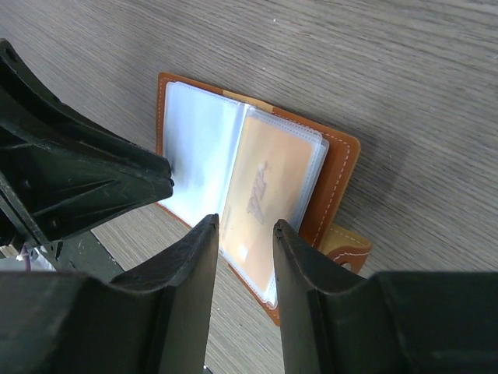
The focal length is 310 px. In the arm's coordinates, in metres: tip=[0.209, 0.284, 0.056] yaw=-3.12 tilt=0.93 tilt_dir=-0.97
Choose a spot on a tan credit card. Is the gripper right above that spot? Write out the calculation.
Tan credit card: at (272, 161)
Going straight down, the gripper lands at: (264, 216)
Offset right in the picture: about 0.005 m
Offset up in the picture: about 0.029 m
Picture right, in the arm's axes = (cos(yaw), sin(yaw)) = (cos(-3.12), sin(-3.12)) = (-1.000, -0.022)
Picture up, in the arm's axes = (-sin(yaw), cos(yaw)) = (0.022, -1.000)
Move = offset right * picture right + offset up * picture up = 0.005 * (-1.000, -0.022) + 0.029 * (0.022, -1.000) = (-0.004, -0.029) m
New position = tip + move = (0.209, 0.284) + (-0.004, -0.029) = (0.205, 0.255) m
Length of the move = sqrt((-0.004)^2 + (-0.029)^2) = 0.029 m
Lined up (within 0.02 m)? 0.029 >= 0.02, so no
